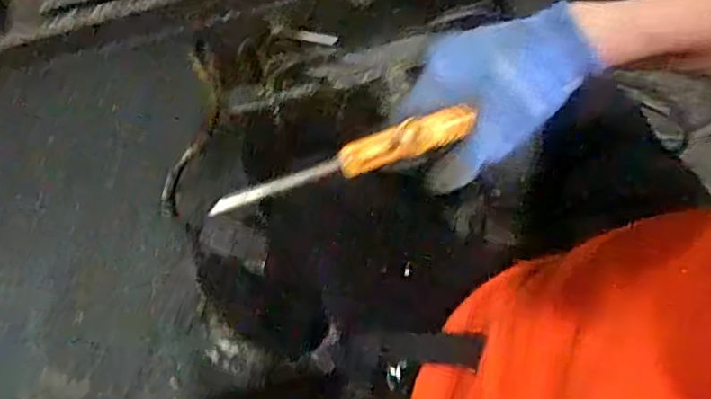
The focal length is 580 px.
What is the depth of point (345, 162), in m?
0.32
